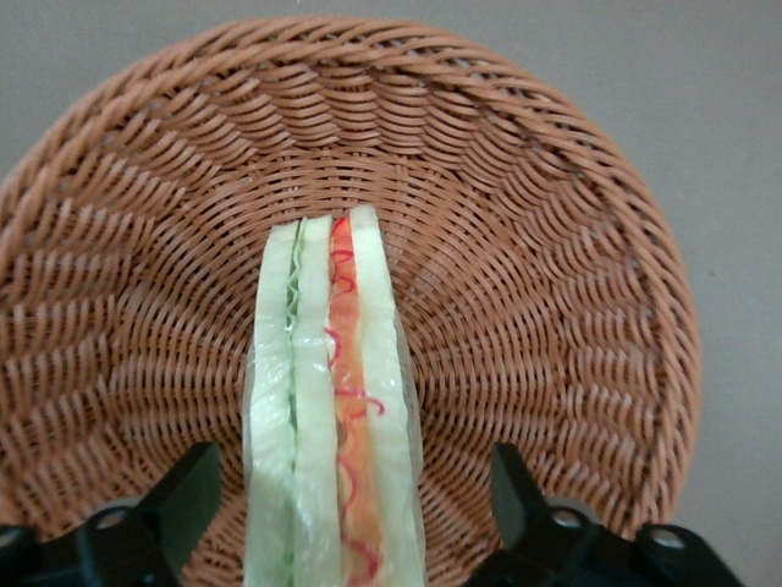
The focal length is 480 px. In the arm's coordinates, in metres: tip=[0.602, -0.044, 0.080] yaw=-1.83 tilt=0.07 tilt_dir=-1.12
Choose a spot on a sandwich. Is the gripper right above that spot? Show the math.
Sandwich: at (330, 440)
Where the gripper would land: (359, 451)
Offset right in the picture ~ -0.007 m
Offset up in the picture ~ 0.016 m
Picture right, in the arm's axes = (cos(yaw), sin(yaw)) = (cos(-1.83), sin(-1.83)) = (-0.256, -0.967)
Picture up, in the arm's axes = (-sin(yaw), cos(yaw)) = (0.967, -0.256)
Move = offset right * picture right + offset up * picture up = -0.007 * (-0.256, -0.967) + 0.016 * (0.967, -0.256) = (0.017, 0.003) m
New position = tip + move = (0.602, -0.044) + (0.017, 0.003) = (0.619, -0.041) m
Distance to move = sqrt(0.017**2 + 0.003**2) = 0.017 m
Lined up (within 0.02 m)? 0.017 < 0.02, so yes
